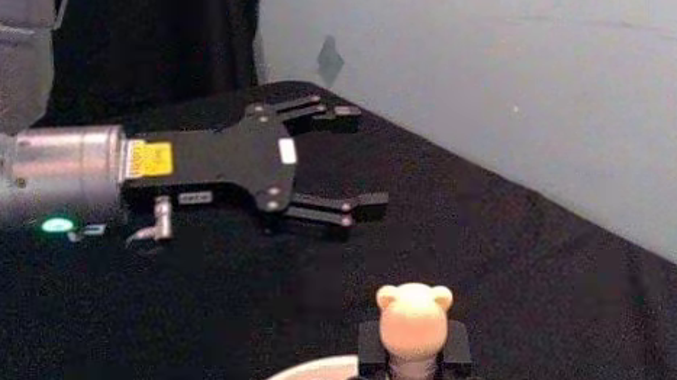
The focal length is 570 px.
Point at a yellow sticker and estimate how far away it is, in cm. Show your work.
Location: (148, 157)
Endpoints: (128, 159), (171, 159)
Apparent size = 171 − 128 = 43 px
Real size ≈ 2.3 cm
Distance from the camera = focal length × real size / apparent size = 570 × 2.3 / 43 = 30.5 cm
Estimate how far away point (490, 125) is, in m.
0.591
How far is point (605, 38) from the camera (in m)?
0.463
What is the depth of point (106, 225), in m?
0.326
